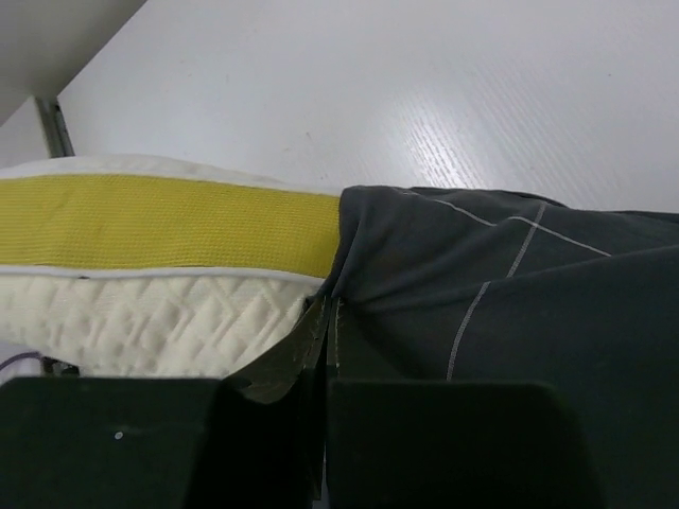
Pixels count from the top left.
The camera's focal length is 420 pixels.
Give the depth of the surface at 641,385 relative to the camera. Use millimeters. Answer: 202
Guess how far the surface at 516,193 is from the lens. Use millimeters. Answer: 308
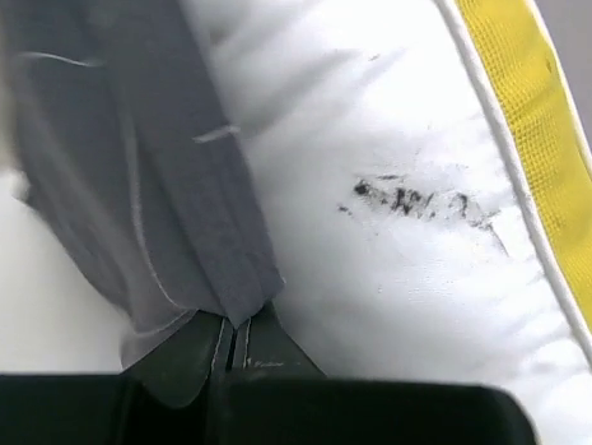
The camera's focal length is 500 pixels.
Give the depth of the surface at 222,333 relative to the camera. Use millimeters. Answer: 99
Guess how far the surface at 248,338 is from the lens. Use millimeters. Answer: 97
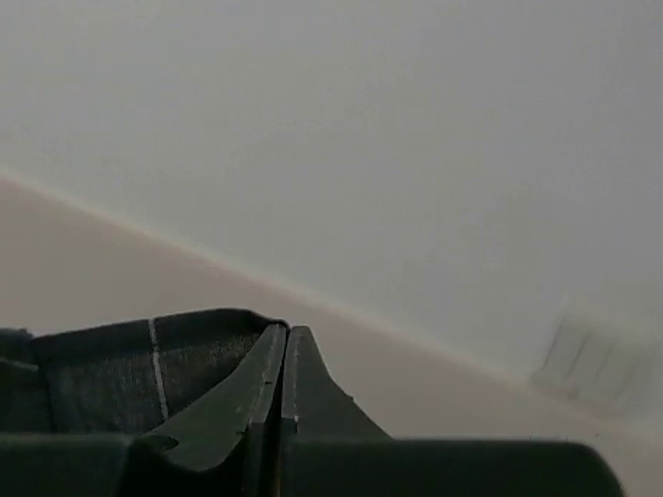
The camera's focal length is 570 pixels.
Give the depth of the surface at 376,416 relative to the camera. Use millimeters. Answer: 553
Guess how far the surface at 232,436 is from the lens. Use millimeters. Answer: 78
